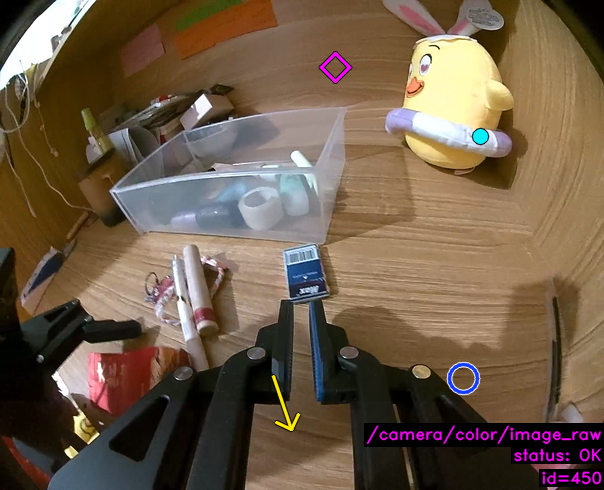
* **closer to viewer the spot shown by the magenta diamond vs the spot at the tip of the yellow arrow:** The spot at the tip of the yellow arrow
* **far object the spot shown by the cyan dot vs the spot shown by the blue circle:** The spot shown by the cyan dot
